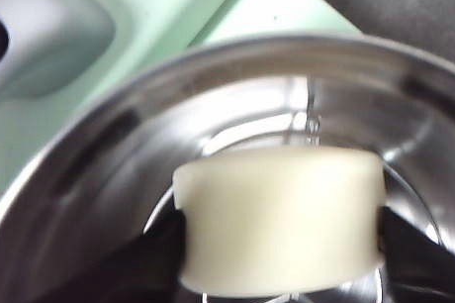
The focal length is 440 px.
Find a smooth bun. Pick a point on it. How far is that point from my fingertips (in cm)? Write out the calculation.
Where the fingertips would meet: pixel (285, 223), depth ≈ 12.3 cm
Smooth bun: pixel (282, 217), depth ≈ 10.0 cm
Forward = object depth - fingertip depth = 10.0 - 12.3 = -2.3 cm
Right of the fingertips ≈ -0.1 cm
Down from the fingertips ≈ -0.7 cm
Straight-line distance = sqrt(forward^2 + right^2 + down^2) = sqrt((-2.3)^2 + (-0.1)^2 + (-0.7)^2) = 2.4 cm
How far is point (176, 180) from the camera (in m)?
0.109
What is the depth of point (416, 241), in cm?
9.9
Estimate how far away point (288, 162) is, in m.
0.102
